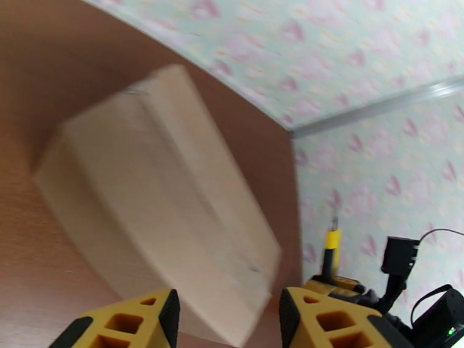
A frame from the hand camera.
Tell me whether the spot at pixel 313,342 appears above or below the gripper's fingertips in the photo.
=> below
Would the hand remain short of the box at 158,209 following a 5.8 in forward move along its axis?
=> no
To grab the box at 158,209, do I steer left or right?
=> left
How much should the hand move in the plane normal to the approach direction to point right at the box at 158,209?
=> 2.1 in to the left, 0.8 in down
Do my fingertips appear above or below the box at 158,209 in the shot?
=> below
